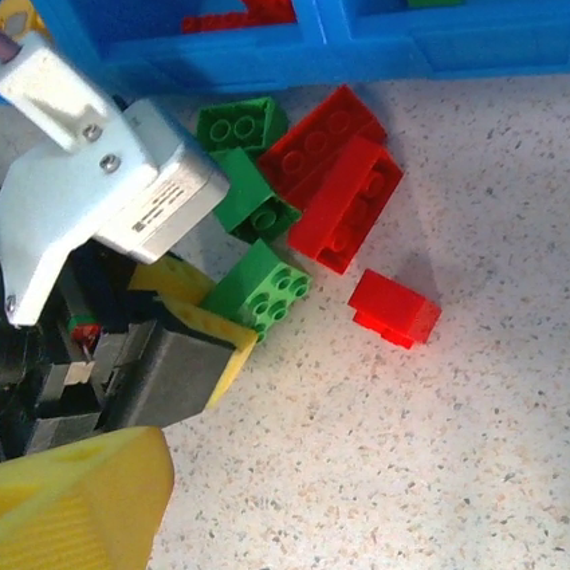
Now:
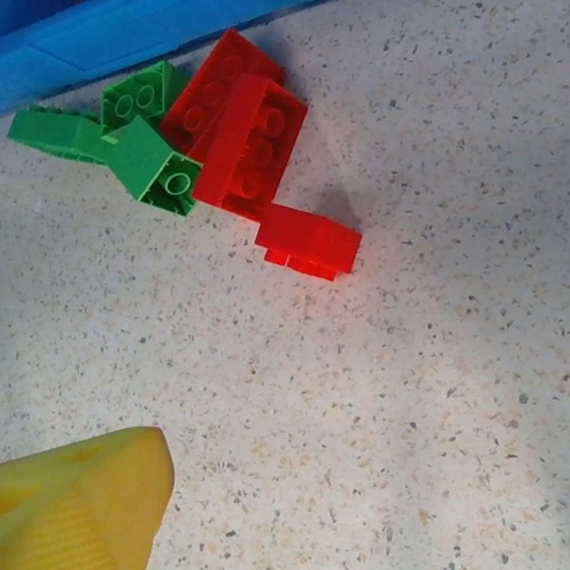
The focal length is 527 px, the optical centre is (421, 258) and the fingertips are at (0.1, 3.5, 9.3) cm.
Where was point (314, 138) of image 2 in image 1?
[405, 205]
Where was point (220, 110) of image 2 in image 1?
[323, 162]
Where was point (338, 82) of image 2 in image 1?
[437, 157]
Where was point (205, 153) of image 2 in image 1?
[305, 202]
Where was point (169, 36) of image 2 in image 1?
[283, 79]
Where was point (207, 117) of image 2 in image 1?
[307, 164]
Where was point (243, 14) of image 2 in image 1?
[361, 76]
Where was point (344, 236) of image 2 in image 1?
[425, 308]
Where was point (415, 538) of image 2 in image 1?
out of view
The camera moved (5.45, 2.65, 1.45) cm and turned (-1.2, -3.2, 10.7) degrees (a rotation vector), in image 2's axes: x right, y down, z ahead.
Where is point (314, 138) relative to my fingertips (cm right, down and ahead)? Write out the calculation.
In image 1: (405, 205)
Lens distortion: small
Corrected for the turn = (405, 205) rotated by (1.2, 3.2, -10.7) degrees = (424, 195)
Disparity in x = 424 - 314 = 110 px
Pixels from centre = 424 - 421 = 3 px
Depth = (focal length * move right - pixels from centre * move ahead) / disparity = (527 * 5.45 - 3 * 1.45) / 110 = (2872.15 - 4.35) / 110 = 2867.8 / 110 = 26.1 cm
Right of the camera = (x - centre x) * depth / focal length = (314 - 421) * 26.1 / 527 = -5.3 cm
Down from the camera = (y - centre y) * depth / focal length = (138 - 258) * 26.1 / 527 = -5.9 cm
Offset = (right, down, depth) - fingertips = (-5.3, -5.9, 26.1) - (0.1, 3.5, 9.3) = (-5.4, -9.4, 16.8) cm
Between the fingers? no
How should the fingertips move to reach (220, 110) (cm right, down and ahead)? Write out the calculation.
In image 1: (323, 162)
Lens distortion: small
Corrected for the turn = (323, 162) rotated by (1.2, 3.2, -10.7) degrees = (336, 169)
Disparity in x = 336 - 220 = 116 px
Pixels from centre = 336 - 421 = -85 px
Depth = (focal length * move right - pixels from centre * move ahead) / disparity = (527 * 5.45 - (-85) * 1.45) / 116 = (2872.15 - (-123.25)) / 116 = 2995.4 / 116 = 25.8 cm
Right of the camera = (x - centre x) * depth / focal length = (220 - 421) * 25.8 / 527 = -9.8 cm
Down from the camera = (y - centre y) * depth / focal length = (110 - 258) * 25.8 / 527 = -7.2 cm
Offset = (right, down, depth) - fingertips = (-9.8, -7.2, 25.8) - (0.1, 3.5, 9.3) = (-9.9, -10.7, 16.5) cm
Between the fingers? no
